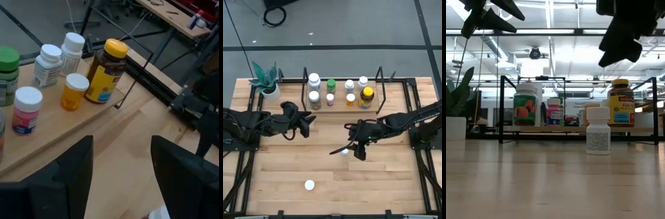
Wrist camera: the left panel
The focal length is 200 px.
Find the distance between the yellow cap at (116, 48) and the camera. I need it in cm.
37.6 cm
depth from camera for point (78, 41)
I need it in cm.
42.4 cm
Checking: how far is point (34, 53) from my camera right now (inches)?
77.5 in
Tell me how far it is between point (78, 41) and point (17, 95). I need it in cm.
20.3 cm
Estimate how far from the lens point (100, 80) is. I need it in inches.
15.8 in
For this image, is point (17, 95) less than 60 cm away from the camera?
Yes
